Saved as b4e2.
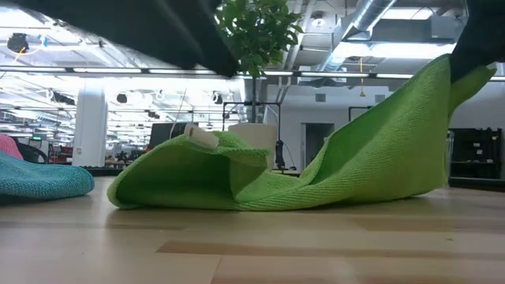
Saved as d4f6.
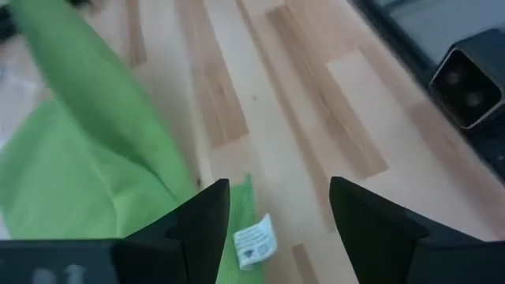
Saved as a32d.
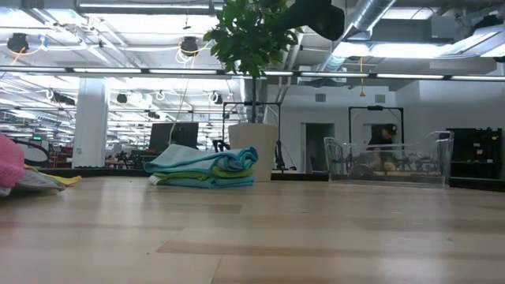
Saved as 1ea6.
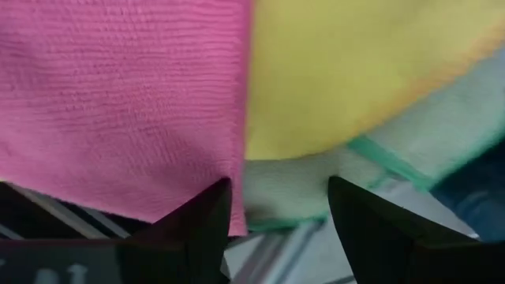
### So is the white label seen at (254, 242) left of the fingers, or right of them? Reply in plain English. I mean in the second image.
Confirmed: left.

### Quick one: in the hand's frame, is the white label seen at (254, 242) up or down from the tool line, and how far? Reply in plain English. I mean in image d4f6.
Shift 4.1 cm down to line up.

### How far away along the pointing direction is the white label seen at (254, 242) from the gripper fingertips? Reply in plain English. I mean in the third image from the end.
1.5 cm.

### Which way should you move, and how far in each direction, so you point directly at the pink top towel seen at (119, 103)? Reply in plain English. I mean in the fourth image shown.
Move 5.5 cm to the left and 3.9 cm up.

